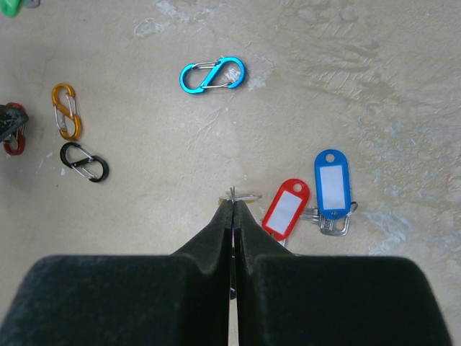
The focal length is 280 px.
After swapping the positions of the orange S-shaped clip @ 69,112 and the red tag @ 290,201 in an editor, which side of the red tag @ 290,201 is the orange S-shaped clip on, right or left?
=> right
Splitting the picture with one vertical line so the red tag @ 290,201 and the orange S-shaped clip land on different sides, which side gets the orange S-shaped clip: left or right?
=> left
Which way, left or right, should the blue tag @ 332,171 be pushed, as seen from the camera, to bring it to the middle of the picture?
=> left
